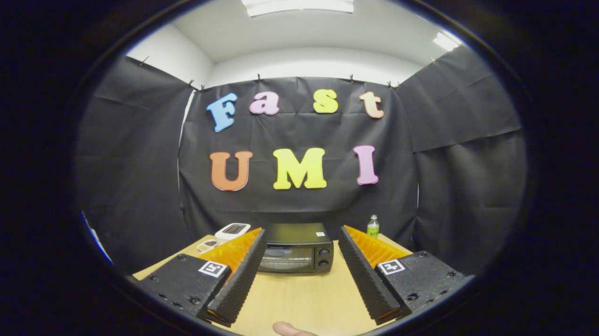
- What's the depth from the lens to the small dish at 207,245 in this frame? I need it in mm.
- around 620 millimeters
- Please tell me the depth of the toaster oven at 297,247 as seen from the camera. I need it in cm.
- around 44.2 centimeters
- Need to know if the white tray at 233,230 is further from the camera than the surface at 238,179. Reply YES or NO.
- NO
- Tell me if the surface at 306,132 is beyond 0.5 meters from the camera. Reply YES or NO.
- YES
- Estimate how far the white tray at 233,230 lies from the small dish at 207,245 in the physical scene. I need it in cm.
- around 23.6 centimeters
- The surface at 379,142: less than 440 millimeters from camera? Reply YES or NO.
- NO
